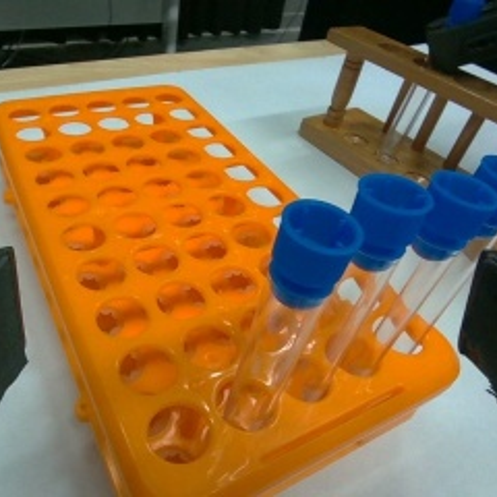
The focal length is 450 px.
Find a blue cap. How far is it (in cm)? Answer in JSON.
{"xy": [313, 274], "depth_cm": 8.7}
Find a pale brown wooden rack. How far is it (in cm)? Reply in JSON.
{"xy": [342, 131], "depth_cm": 36.0}
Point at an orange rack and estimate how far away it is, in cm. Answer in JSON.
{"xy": [145, 197], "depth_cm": 20.9}
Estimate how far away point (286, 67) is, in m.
0.49
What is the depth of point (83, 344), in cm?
14.7
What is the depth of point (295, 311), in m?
0.10
